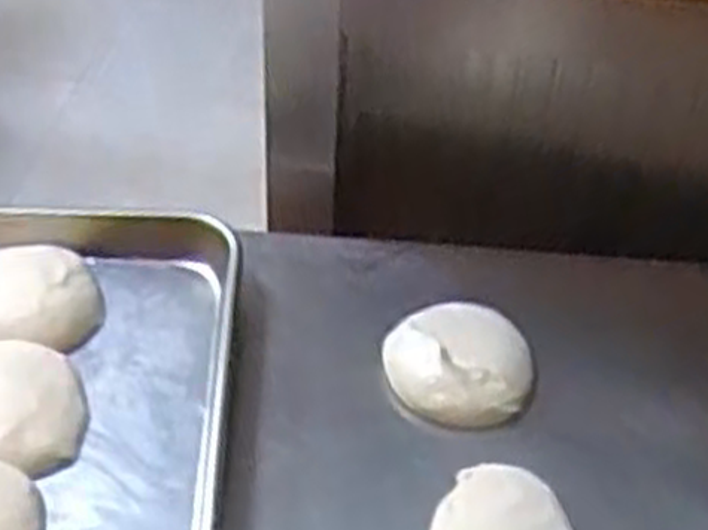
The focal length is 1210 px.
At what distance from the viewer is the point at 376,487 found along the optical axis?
59.6cm

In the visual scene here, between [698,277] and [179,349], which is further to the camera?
[698,277]

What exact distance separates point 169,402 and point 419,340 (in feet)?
0.448

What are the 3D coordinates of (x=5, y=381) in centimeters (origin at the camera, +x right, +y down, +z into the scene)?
(-17.6, 5.9, 60.8)

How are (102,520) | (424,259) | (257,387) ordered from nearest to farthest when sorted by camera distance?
(102,520)
(257,387)
(424,259)

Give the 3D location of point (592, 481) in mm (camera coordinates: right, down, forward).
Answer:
(126, 114, 638)

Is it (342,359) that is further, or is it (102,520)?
(342,359)

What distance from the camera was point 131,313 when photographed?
662 mm

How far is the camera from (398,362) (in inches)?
25.04

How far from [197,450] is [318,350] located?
9.0cm

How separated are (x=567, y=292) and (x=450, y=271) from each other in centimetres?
7.6

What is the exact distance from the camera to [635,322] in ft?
2.419

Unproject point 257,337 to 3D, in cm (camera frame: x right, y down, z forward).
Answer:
(-5.3, 4.0, 66.0)

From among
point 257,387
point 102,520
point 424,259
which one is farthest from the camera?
point 424,259

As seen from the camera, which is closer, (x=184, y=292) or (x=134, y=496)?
(x=134, y=496)

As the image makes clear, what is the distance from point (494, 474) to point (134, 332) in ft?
0.683

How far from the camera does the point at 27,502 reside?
561 mm

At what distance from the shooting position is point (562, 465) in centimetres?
63.5

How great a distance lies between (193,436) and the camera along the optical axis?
24.23 inches

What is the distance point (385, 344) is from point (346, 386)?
0.101 feet

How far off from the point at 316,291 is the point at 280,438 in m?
0.101

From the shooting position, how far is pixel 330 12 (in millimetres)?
713

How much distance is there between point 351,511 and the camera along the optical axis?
58.6 cm
